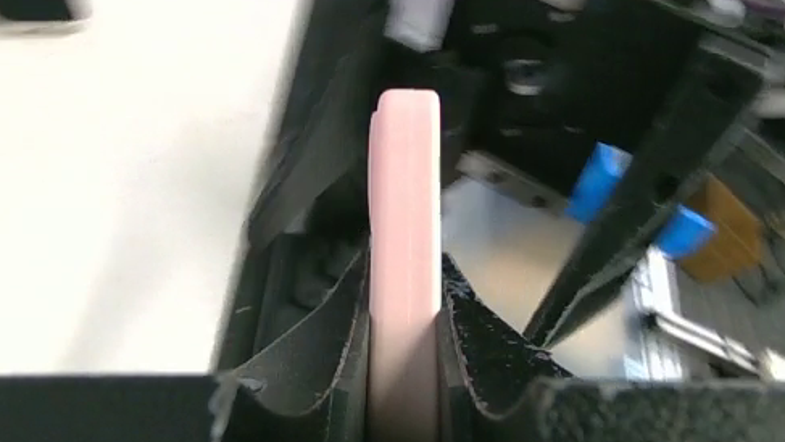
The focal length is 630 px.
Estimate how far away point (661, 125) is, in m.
0.194
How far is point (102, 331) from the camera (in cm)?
42.5
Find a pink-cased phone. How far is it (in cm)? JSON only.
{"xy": [403, 126], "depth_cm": 12.1}
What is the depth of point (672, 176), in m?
0.195
